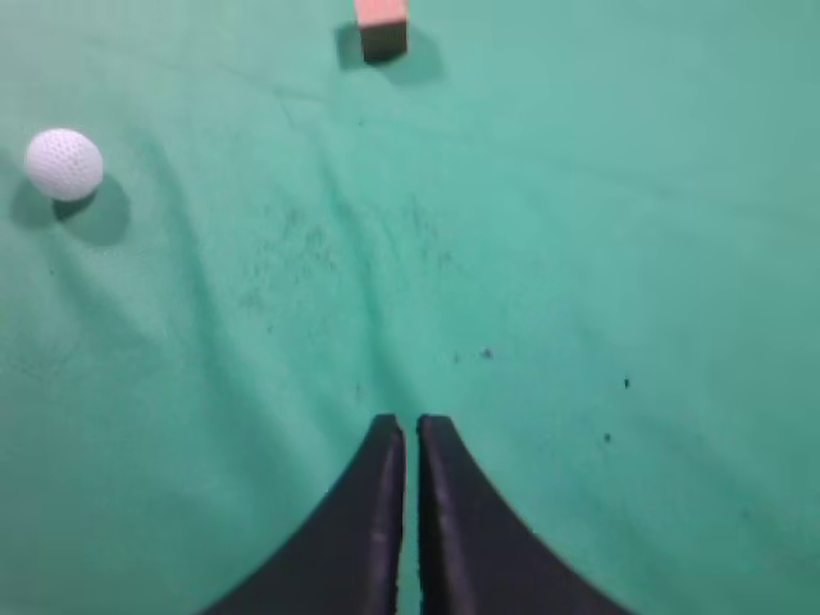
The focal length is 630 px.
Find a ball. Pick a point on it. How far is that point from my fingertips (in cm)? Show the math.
Where the fingertips would meet: pixel (406, 416), depth ≈ 12.1 cm
Ball: pixel (63, 163), depth ≈ 35.9 cm
Ahead = object depth - fingertip depth = 35.9 - 12.1 = 23.8 cm
Right of the fingertips ≈ -19.7 cm
Down from the fingertips ≈ -9.4 cm
Straight-line distance = √(ahead² + right² + down²) = √(23.8² + (-19.7)² + (-9.4)²) = 32.3 cm
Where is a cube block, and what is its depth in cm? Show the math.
Pixel: (381, 28)
Opposite edges: (359, 32), (406, 32)
Size in pixels = 406 - 359 = 47 px
True size ≈ 3.0 cm
Depth = focal length × true size / size in pixels = 630 × 3.0 / 47 = 40.2 cm
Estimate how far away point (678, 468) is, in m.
0.33
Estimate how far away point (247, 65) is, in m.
0.42
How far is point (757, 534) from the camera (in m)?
0.32
